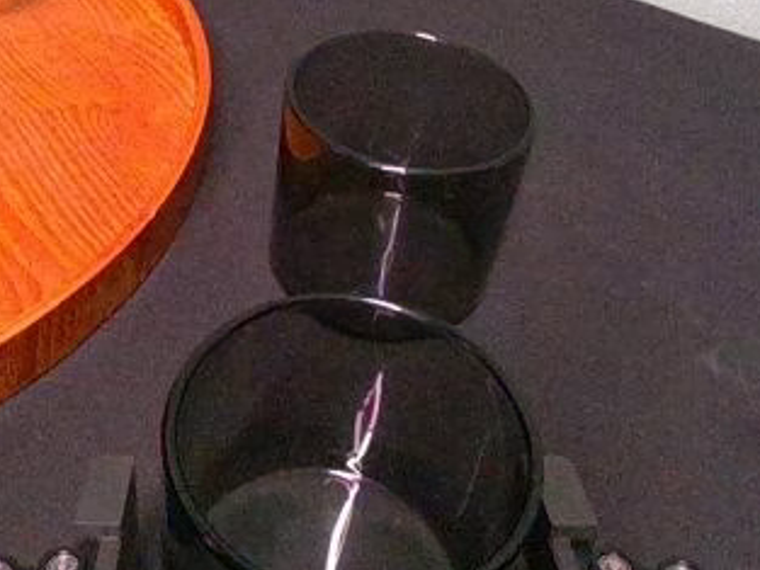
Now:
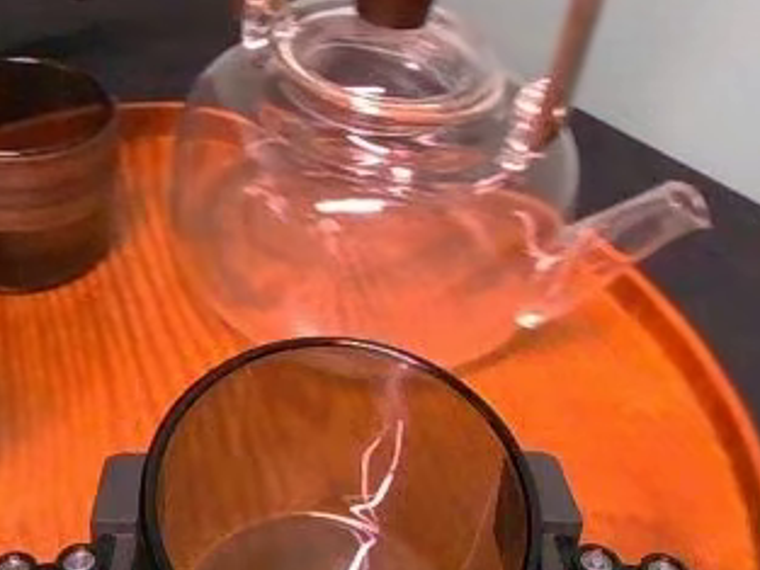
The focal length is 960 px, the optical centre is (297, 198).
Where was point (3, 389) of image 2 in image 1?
out of view
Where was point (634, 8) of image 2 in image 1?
out of view
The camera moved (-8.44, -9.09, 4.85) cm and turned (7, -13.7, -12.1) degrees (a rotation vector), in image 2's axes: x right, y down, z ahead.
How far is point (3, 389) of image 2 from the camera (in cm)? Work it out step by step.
In image 1: out of view, so can't triangulate
Depth ≈ 30.0 cm
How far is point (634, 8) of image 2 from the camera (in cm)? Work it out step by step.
In image 1: out of view, so can't triangulate
Depth ≈ 47.4 cm
